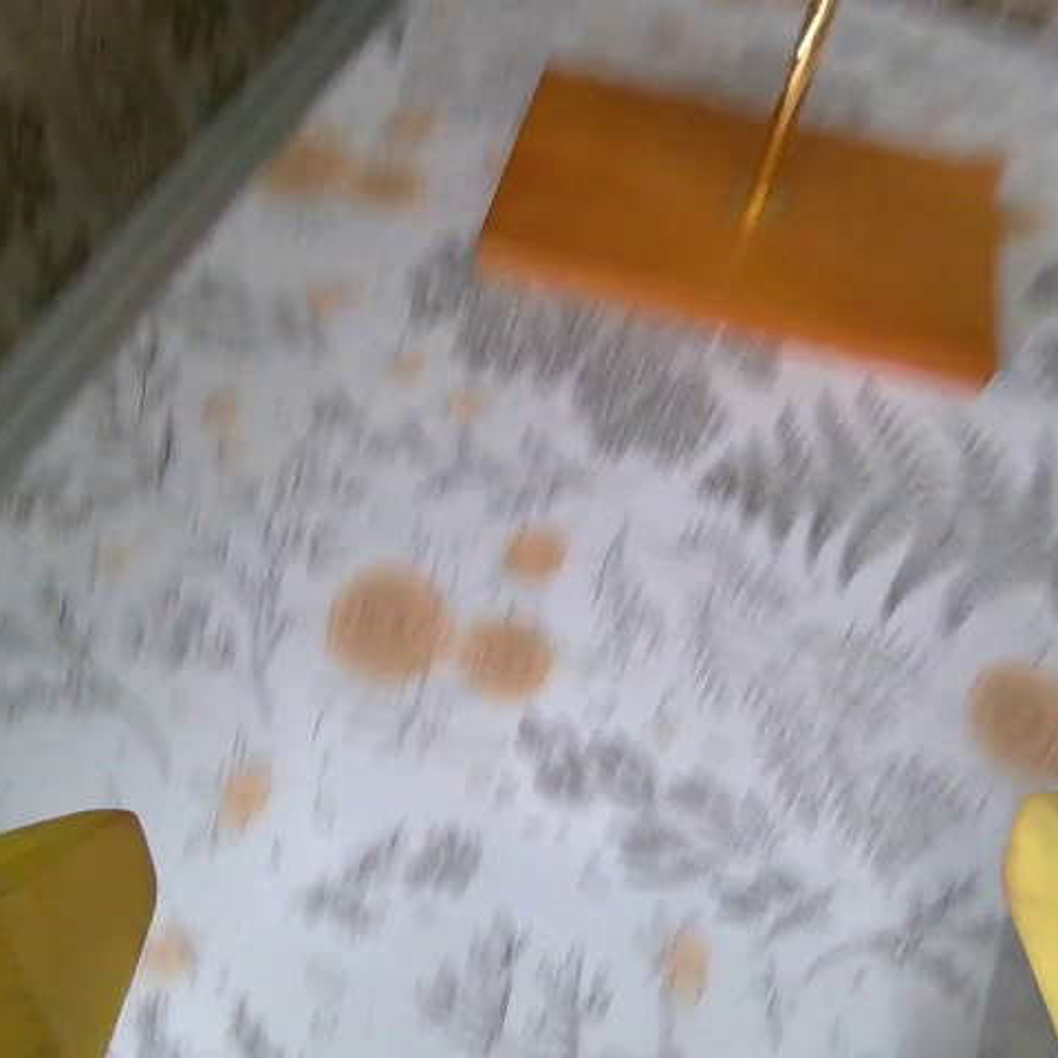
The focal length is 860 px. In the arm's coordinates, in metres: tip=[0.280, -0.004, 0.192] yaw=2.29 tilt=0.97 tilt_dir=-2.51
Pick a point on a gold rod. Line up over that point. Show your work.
Gold rod: pixel (785, 100)
Spot straight below the gripper: (509, 948)
Error right in the image ≈ 0.095 m
Error up in the image ≈ 0.281 m
Image right, in the arm's axes = (cos(yaw), sin(yaw)) = (cos(2.29), sin(2.29)) = (-0.659, 0.752)
Image up, in the arm's axes = (-sin(yaw), cos(yaw)) = (-0.752, -0.659)
Move = error right × image right + error up × image up = 0.095 × (-0.659, 0.752) + 0.281 × (-0.752, -0.659) = (-0.274, -0.114) m
Goal = tip + move = (0.280, -0.004) + (-0.274, -0.114) = (0.006, -0.118) m
Distance to move = √((-0.274)² + (-0.114)²) = 0.297 m
Lined up before the move (within 0.02 m)? 0.297 ≥ 0.02, so no
